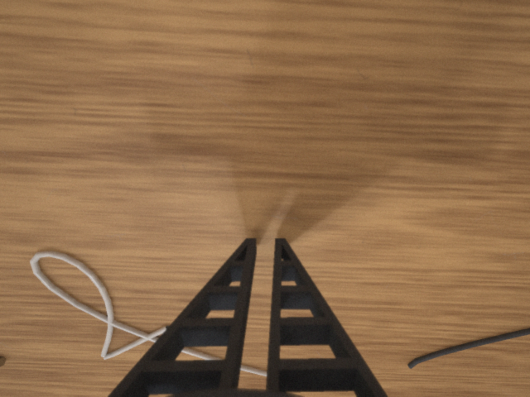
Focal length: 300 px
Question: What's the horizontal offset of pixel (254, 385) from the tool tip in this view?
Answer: left by 1.4 cm

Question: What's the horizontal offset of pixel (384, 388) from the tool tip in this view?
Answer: right by 7.8 cm

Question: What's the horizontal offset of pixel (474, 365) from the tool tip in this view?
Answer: right by 13.4 cm

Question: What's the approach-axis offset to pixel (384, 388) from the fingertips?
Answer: 0.8 cm

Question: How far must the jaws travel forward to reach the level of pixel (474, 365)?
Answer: 0.6 cm

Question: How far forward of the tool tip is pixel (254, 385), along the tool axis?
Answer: 1.0 cm

